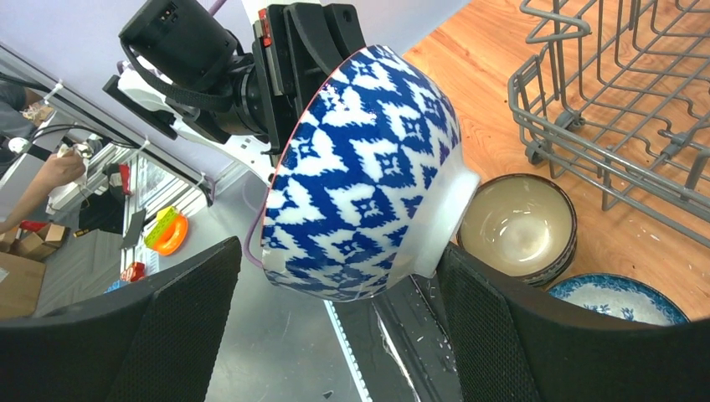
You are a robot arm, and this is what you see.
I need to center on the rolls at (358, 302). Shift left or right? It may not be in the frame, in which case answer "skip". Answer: skip
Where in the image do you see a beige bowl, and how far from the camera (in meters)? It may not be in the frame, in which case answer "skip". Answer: (517, 225), 0.40 metres
